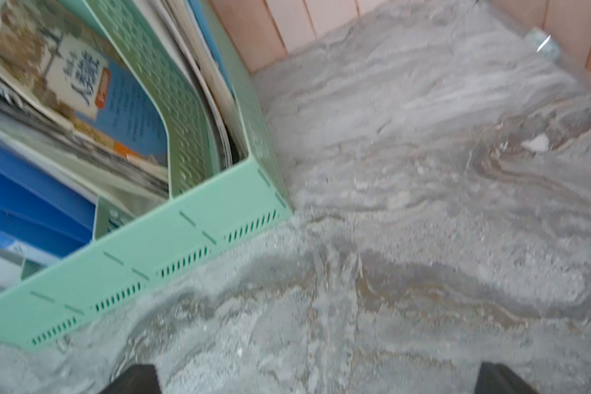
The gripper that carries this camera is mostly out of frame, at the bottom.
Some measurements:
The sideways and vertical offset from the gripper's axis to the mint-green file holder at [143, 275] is 183 mm to the left and 152 mm down.
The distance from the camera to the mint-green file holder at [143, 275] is 359 mm.
